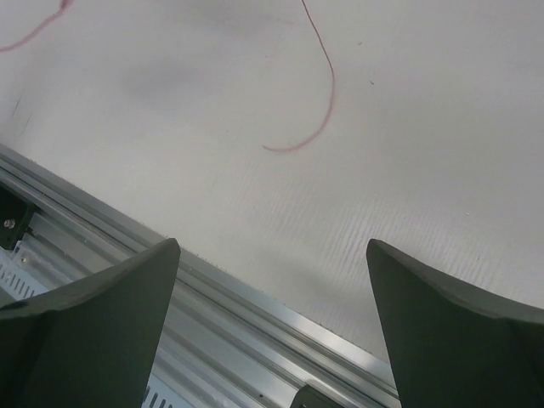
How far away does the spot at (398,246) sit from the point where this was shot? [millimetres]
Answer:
Maybe 279mm.
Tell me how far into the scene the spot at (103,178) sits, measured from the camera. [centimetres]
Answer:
41.2cm.
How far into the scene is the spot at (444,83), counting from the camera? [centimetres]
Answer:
Its depth is about 28.7cm.
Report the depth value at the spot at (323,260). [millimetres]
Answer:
Looks like 299mm.
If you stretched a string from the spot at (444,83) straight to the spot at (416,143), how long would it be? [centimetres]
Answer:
Best guess: 5.8cm.
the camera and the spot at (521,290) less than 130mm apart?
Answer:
No
